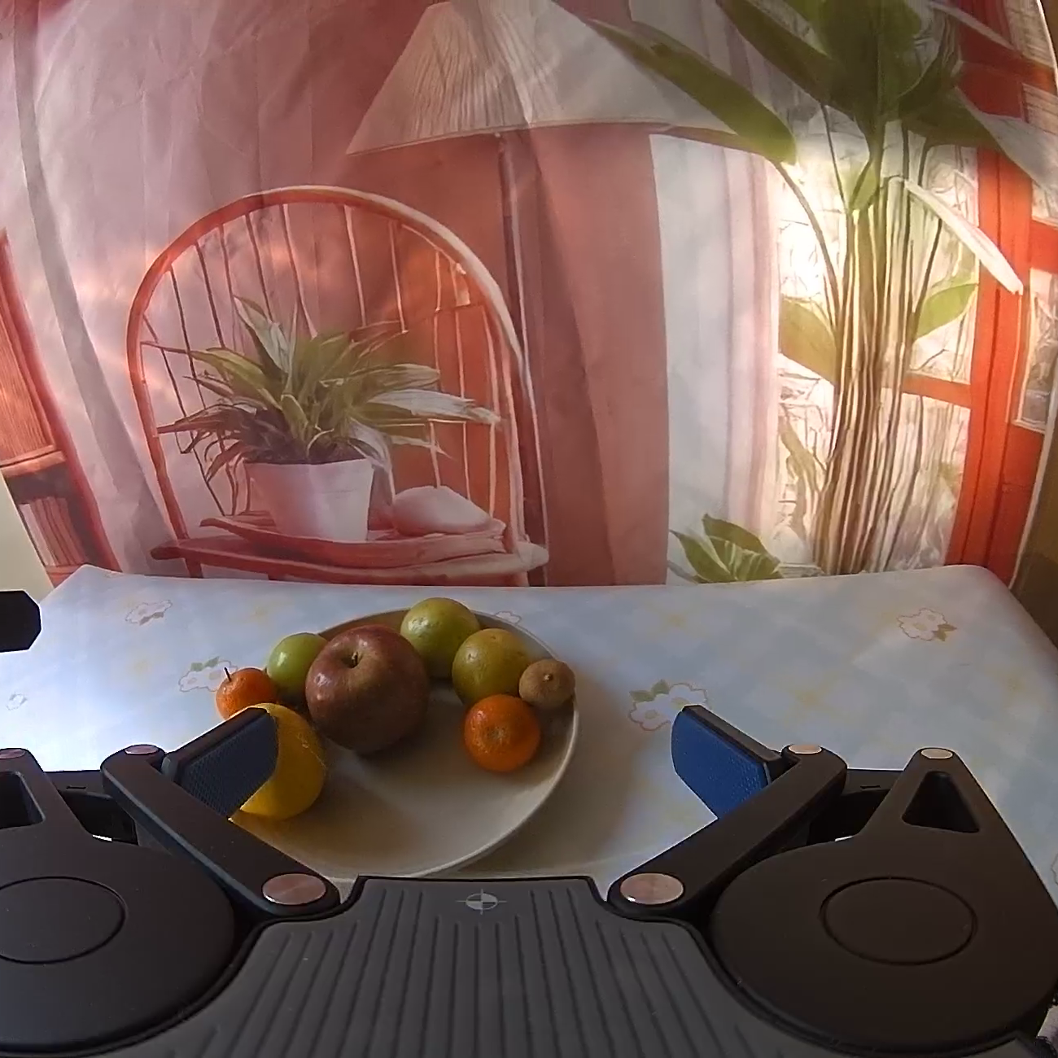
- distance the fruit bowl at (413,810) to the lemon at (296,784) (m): 0.06
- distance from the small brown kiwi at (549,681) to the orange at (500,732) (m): 0.04
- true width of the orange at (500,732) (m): 0.04
